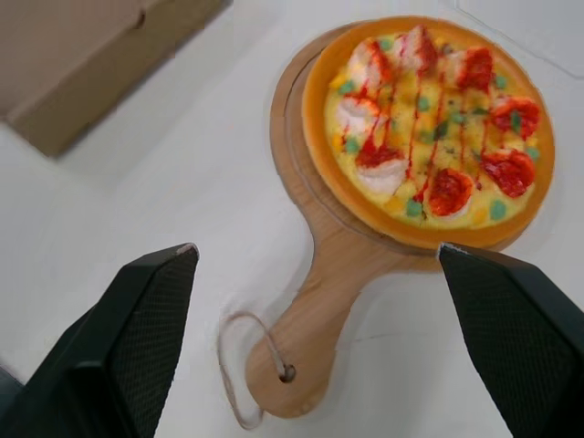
Question: Now find how far the spot at <197, 181> is from the spot at <408, 153>. [cm]
Answer: Just about 13 centimeters.

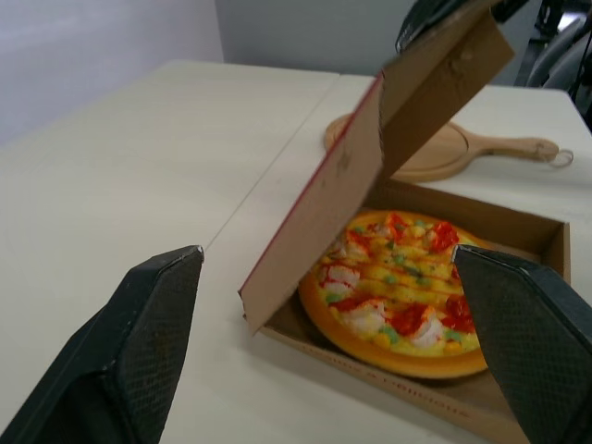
Question: Now find how far the spot at <344, 301> is from the spot at <339, 404>. [cm]
Answer: Just about 7 centimeters.

